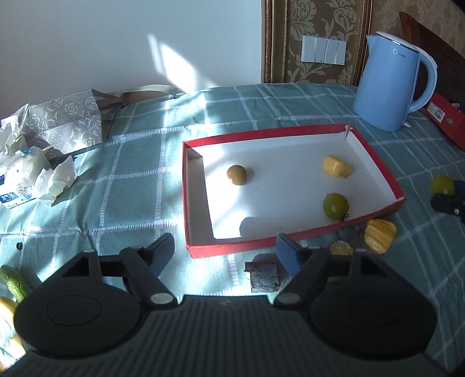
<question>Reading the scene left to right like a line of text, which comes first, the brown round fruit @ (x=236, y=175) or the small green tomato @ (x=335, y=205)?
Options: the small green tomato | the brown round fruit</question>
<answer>the brown round fruit</answer>
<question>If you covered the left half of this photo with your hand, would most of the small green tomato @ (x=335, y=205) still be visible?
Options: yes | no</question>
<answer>yes</answer>
